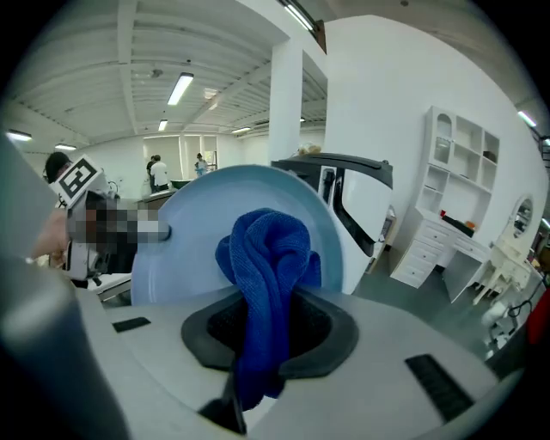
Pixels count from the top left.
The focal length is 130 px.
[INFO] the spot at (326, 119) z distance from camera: 5 ft.
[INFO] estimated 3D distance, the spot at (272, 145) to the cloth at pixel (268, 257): 4 ft.
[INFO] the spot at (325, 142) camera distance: 6 ft.
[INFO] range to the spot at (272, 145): 4 ft.
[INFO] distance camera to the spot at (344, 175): 2 ft.
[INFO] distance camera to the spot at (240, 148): 17 ft.
